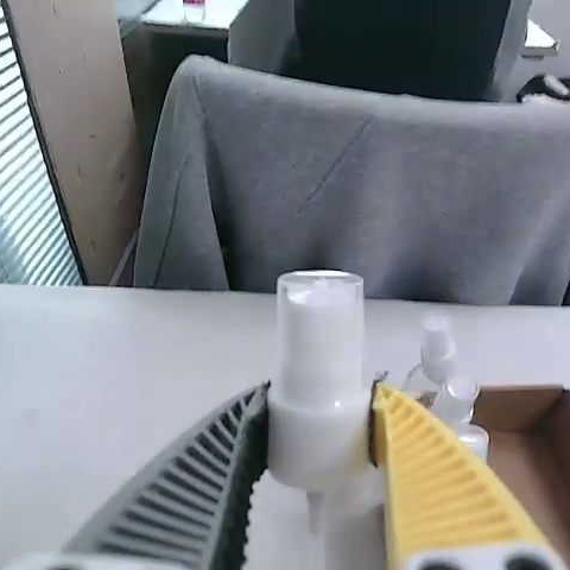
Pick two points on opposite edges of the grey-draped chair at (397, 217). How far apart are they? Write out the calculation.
Real span ≈ 21.3 cm
Edges: (391, 298), (408, 96)
Apparent span = √((408 − 391)² + (298 − 96)²) = 203 px
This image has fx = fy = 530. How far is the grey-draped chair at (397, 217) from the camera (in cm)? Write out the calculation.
Distance = focal length × real span ÷ apparent span = 530 × 21.3 ÷ 203 = 55.6 cm
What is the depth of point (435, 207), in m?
0.565
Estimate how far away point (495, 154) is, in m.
0.524
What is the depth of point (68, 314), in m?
0.533
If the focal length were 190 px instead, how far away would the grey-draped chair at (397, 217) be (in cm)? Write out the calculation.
Distance = focal length × real span ÷ apparent span = 190 × 21.3 ÷ 203 = 19.9 cm
